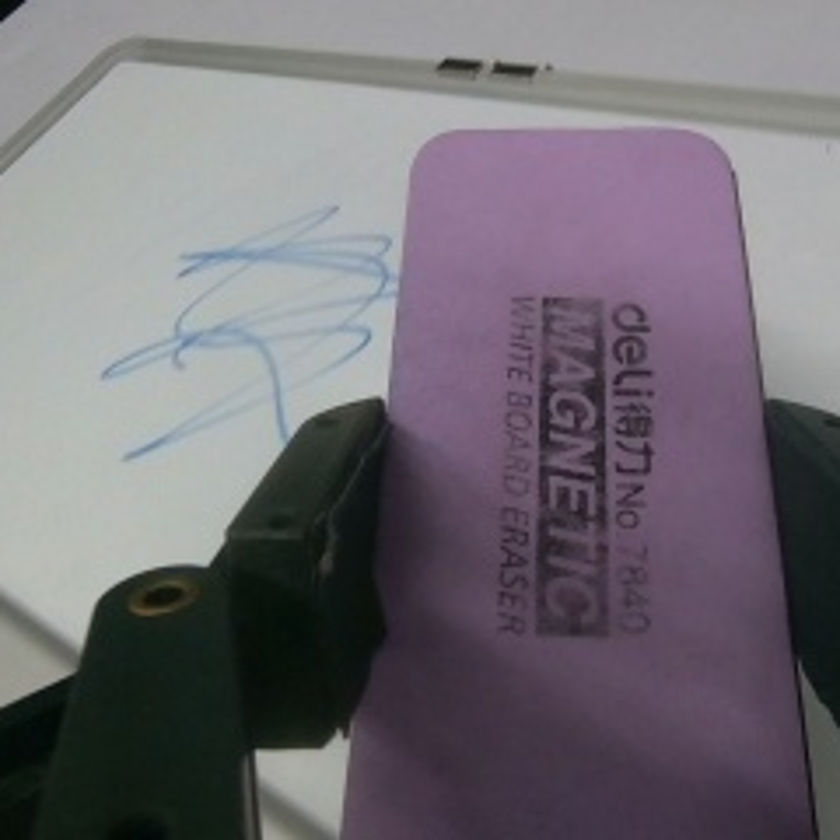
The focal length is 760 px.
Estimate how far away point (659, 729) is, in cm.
7.8
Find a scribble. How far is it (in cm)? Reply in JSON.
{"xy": [292, 285], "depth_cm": 26.3}
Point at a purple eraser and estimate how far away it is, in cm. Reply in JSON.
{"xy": [582, 708], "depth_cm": 7.9}
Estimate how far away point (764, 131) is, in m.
0.242
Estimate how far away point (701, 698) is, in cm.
7.8
